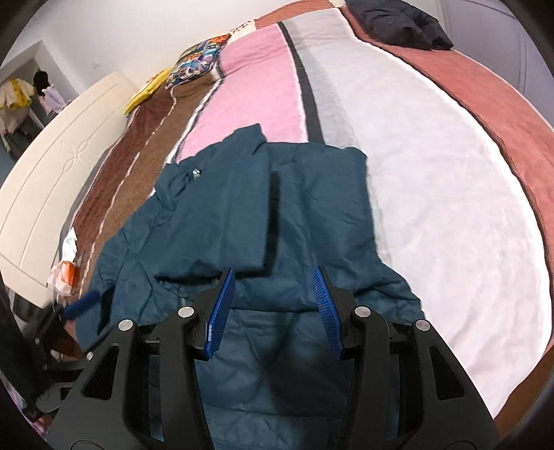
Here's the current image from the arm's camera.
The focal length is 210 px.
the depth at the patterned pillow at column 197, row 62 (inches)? approx. 33.5 inches
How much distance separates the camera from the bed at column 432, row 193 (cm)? approx. 20.5 centimeters
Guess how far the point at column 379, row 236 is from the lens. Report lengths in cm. approx. 21.1 centimeters
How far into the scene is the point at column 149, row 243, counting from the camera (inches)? approx. 12.4 inches
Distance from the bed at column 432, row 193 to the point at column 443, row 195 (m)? approx. 0.015 meters
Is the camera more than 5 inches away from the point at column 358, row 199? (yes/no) yes
